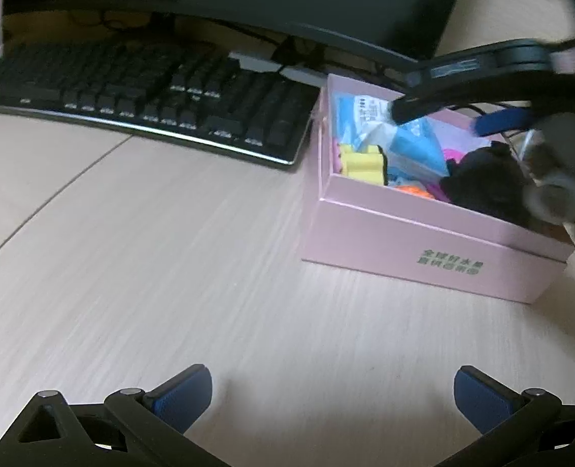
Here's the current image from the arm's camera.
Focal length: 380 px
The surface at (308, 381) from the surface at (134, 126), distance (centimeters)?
25.5
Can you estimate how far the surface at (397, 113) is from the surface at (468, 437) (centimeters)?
19.9
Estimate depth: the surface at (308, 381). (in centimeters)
18.1
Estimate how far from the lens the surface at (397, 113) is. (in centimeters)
22.5
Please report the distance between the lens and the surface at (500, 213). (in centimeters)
24.3
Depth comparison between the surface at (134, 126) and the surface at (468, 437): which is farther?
surface at (134, 126)
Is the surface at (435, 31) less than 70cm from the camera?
Yes.
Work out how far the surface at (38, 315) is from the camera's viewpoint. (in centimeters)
17.5
